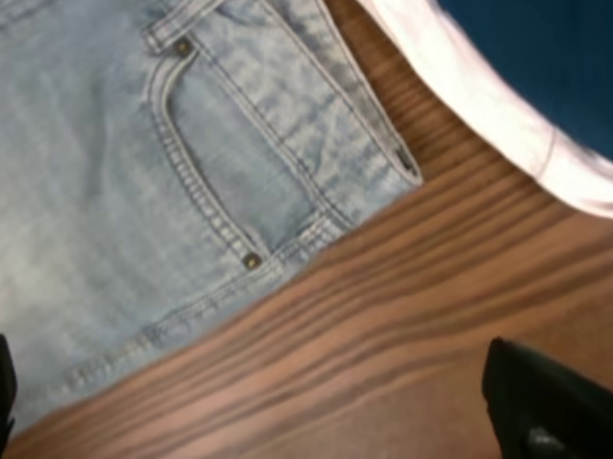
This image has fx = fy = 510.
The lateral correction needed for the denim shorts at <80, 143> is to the left.
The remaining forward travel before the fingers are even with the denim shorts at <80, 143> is 0.19 m.
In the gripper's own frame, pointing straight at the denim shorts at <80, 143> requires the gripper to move down.
